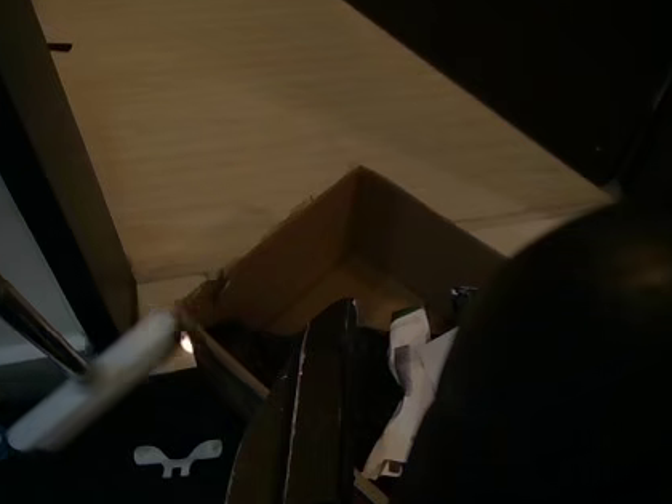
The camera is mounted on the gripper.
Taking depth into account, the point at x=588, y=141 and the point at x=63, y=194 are 71.4 centimeters apart.
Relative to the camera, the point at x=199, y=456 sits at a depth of 66.8 centimeters.
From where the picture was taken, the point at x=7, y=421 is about 67.6 centimeters away.
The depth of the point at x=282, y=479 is 8.4 centimeters.
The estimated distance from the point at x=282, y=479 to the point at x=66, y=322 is 61.2 centimeters.
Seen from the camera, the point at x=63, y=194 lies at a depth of 52.9 centimeters.
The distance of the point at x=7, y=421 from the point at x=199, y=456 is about 19.8 centimeters.
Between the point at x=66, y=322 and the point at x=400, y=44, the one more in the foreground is the point at x=66, y=322.
